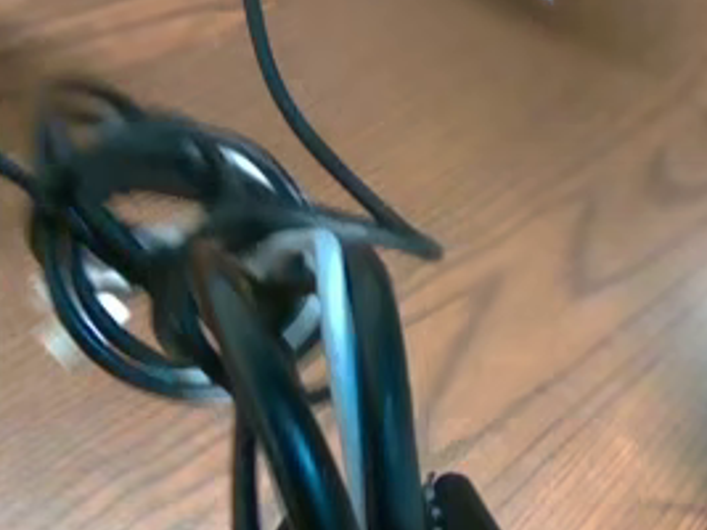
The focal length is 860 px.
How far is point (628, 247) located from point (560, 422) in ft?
0.385

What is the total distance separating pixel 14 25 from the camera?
1.241ft

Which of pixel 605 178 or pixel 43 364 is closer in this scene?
pixel 43 364

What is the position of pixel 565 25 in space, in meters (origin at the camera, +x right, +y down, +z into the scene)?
(0.131, -0.149, 0.521)

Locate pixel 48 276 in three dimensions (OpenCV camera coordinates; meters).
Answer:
(-0.125, 0.005, 0.359)

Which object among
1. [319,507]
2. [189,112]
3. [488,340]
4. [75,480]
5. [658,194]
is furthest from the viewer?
[658,194]

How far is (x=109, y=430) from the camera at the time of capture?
35.9 centimetres

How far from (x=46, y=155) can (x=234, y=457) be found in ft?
0.497

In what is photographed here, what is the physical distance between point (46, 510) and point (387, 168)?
0.223 meters

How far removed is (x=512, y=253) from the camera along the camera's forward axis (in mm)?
464

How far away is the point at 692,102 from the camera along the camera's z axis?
554mm

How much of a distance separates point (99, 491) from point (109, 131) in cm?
15.2

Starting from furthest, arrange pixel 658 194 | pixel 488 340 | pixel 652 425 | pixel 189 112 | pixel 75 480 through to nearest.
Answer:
1. pixel 658 194
2. pixel 652 425
3. pixel 488 340
4. pixel 189 112
5. pixel 75 480

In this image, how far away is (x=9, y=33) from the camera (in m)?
0.376

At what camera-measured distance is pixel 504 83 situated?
0.489 m

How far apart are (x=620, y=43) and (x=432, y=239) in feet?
0.674

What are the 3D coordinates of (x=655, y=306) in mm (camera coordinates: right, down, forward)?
(178, 24, 500)

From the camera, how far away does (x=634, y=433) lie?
0.472 m

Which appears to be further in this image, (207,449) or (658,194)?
(658,194)

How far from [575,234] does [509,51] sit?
0.114 m

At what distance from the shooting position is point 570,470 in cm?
44.9

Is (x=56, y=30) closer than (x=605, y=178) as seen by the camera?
Yes

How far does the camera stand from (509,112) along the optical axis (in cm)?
48.6
